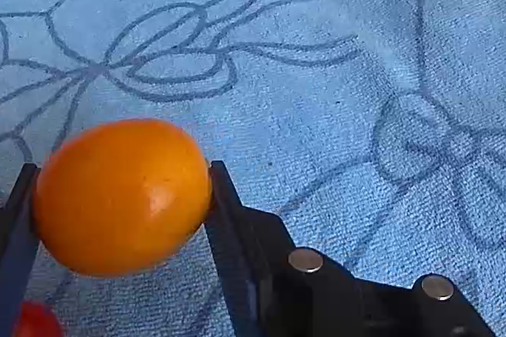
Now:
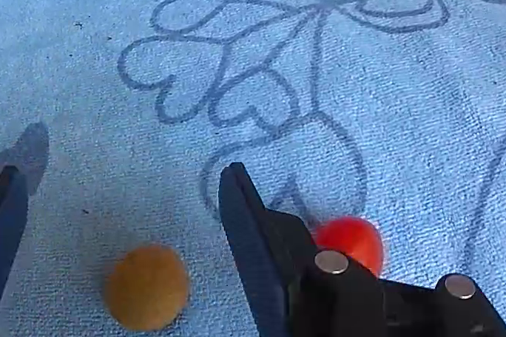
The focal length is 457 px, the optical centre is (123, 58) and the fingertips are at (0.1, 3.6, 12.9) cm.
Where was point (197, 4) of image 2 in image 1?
out of view
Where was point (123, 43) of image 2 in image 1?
out of view
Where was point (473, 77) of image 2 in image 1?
[240, 156]
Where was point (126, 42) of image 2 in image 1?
out of view
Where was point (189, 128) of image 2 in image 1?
out of view
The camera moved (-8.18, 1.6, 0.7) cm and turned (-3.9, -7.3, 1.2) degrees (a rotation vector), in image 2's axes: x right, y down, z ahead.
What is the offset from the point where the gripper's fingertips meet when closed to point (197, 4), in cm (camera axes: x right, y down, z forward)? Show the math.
Match in image 1: out of view, so can't triangulate
Depth by eye ≈ 22.7 cm
Right of the camera = (x - centre x) × depth / focal length = (197 - 123) × 22.7 / 457 = 3.7 cm
Down from the camera = (y - centre y) × depth / focal length = (4 - 58) × 22.7 / 457 = -2.7 cm
Offset = (right, down, depth) - fingertips = (3.7, -2.7, 22.7) - (0.1, 3.6, 12.9) = (3.6, -6.3, 9.8) cm
If I closed now, would that point be between the fingertips? no
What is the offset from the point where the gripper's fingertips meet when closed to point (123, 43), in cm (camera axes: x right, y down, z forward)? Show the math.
Match in image 1: out of view, so can't triangulate
Depth by eye ≈ 22.3 cm
Right of the camera = (x - centre x) × depth / focal length = (123 - 123) × 22.3 / 457 = 0.0 cm
Down from the camera = (y - centre y) × depth / focal length = (43 - 58) × 22.3 / 457 = -0.7 cm
Offset = (right, down, depth) - fingertips = (0.0, -0.7, 22.3) - (0.1, 3.6, 12.9) = (-0.1, -4.3, 9.4) cm
If I closed now, would that point be between the fingertips? no
